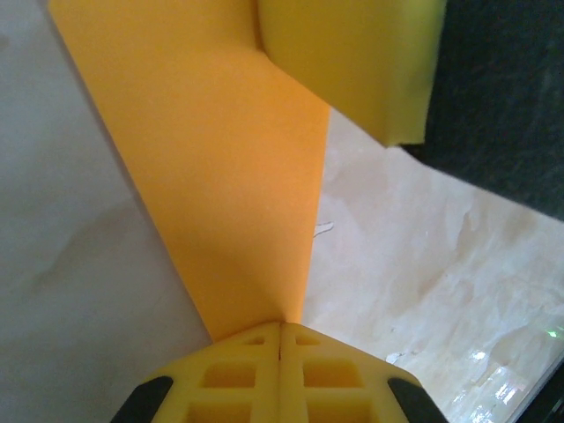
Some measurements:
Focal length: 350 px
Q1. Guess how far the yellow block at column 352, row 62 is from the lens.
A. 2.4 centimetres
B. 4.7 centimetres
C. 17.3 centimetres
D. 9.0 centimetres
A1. B

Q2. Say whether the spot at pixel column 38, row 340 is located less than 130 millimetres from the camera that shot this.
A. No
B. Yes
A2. B

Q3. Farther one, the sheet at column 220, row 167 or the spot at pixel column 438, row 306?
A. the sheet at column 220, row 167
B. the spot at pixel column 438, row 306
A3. B

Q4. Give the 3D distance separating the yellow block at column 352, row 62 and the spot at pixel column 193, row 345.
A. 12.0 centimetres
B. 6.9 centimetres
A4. B

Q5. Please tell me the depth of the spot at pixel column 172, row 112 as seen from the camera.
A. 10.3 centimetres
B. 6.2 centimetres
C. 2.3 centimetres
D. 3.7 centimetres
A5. B

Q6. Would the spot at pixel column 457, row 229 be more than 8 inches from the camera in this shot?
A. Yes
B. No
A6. B

